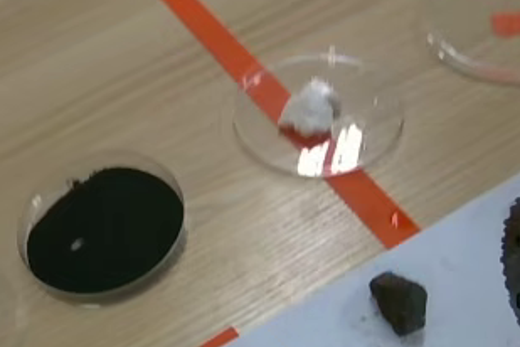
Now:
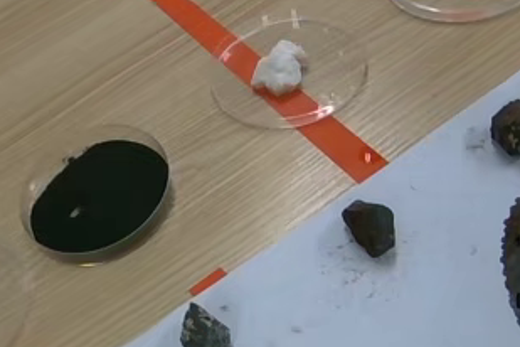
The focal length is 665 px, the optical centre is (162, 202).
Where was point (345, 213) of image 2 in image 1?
[374, 284]
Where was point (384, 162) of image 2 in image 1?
[416, 229]
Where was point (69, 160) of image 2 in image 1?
[74, 184]
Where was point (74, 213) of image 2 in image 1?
[76, 245]
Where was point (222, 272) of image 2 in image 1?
[235, 332]
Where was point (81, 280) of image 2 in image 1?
[79, 322]
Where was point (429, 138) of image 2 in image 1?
[466, 209]
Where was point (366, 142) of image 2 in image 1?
[397, 204]
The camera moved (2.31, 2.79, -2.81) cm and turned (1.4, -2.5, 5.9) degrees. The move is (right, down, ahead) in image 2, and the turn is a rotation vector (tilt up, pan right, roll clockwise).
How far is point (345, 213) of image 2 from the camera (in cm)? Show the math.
Match in image 1: (374, 284)
Lens distortion: small
With the camera's turn undone = (374, 284) rotated by (-1.4, 2.5, -5.9) degrees = (415, 278)
Parallax in x = 415 − 345 = 70 px
Pixels from centre = 415 − 162 = 253 px
Depth = (focal length × move right − pixels from centre × move ahead) ÷ parallax = (665 × 2.31 − 253 × (-2.81)) ÷ 70 = (1536.15 − (-710.93)) ÷ 70 = 2247.08 ÷ 70 = 32.1 cm
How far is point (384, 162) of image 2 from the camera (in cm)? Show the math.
Match in image 1: (416, 229)
Lens distortion: small
With the camera's turn undone = (416, 229) rotated by (-1.4, 2.5, -5.9) degrees = (452, 218)
Parallax in x = 452 − 384 = 68 px
Pixels from centre = 452 − 162 = 290 px
Depth = (focal length × move right − pixels from centre × move ahead) ÷ parallax = (665 × 2.31 − 290 × (-2.81)) ÷ 68 = (1536.15 − (-814.9)) ÷ 68 = 2351.05 ÷ 68 = 34.6 cm
